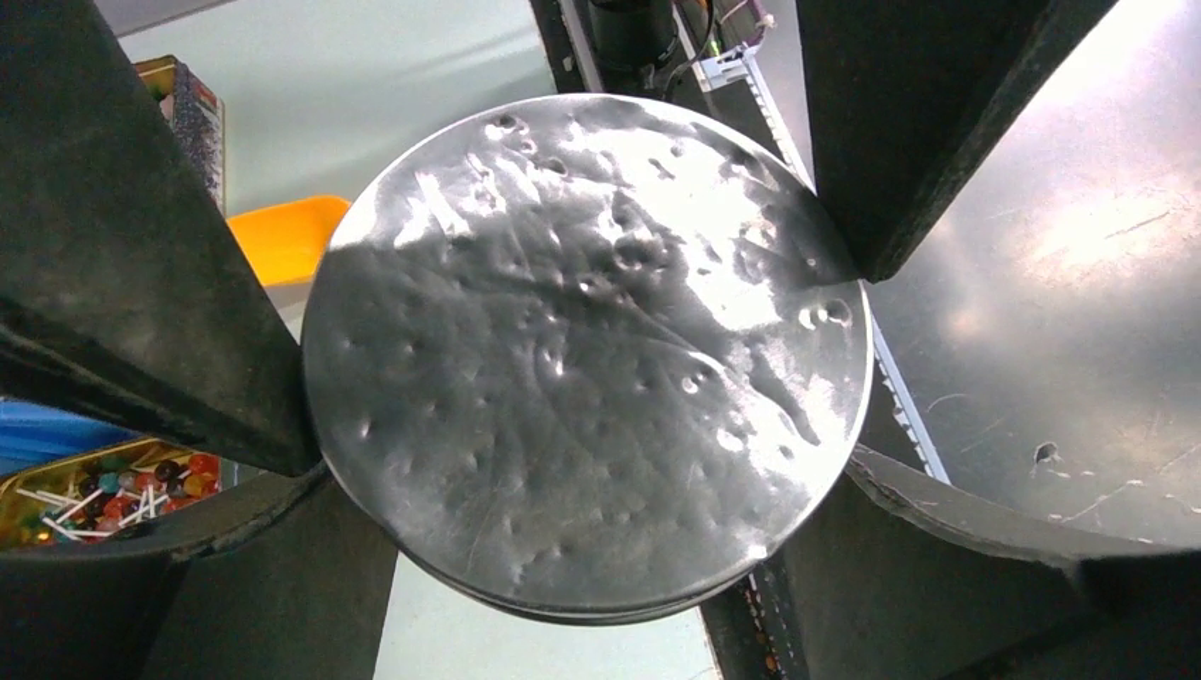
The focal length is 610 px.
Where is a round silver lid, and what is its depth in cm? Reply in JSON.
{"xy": [589, 332], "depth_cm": 8.7}
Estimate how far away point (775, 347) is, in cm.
8.6
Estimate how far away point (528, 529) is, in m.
0.078
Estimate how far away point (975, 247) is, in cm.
39.9
